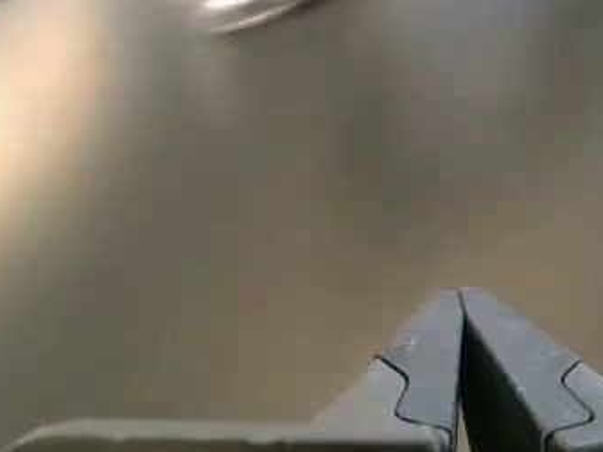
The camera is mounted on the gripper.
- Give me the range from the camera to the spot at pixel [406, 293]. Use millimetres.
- That's 225 mm.
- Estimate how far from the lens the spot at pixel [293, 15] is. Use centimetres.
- It's 34.8 cm away.
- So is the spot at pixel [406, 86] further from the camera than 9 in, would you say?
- yes
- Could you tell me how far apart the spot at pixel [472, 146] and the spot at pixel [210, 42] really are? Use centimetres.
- About 17.5 cm.
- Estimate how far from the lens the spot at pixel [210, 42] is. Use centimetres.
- Roughly 35.0 cm from the viewpoint.
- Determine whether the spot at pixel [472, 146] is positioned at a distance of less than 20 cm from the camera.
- no
